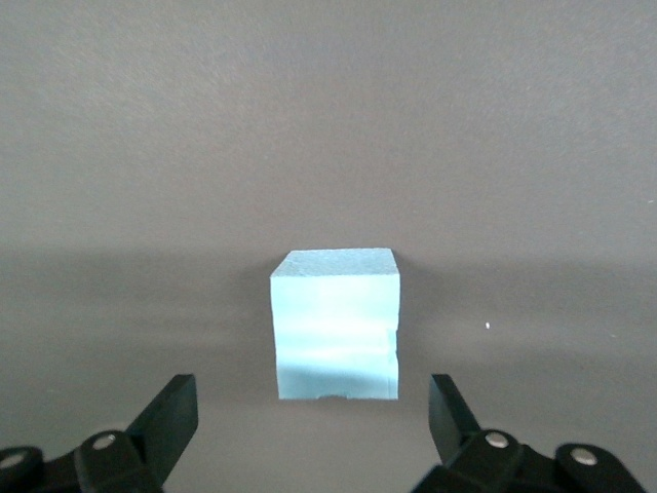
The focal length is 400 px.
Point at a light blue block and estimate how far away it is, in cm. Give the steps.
Position in the image: (334, 297)
Edge pixels: (274, 324), (397, 324)
Span in the image = 397 − 274 = 123 px
Physical span ≈ 5.5 cm
Distance = focal length × physical span ÷ span in the image = 400 × 5.5 ÷ 123 = 17.9 cm
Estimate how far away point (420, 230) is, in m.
0.230
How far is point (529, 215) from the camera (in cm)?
22.5
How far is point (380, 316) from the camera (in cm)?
17.6
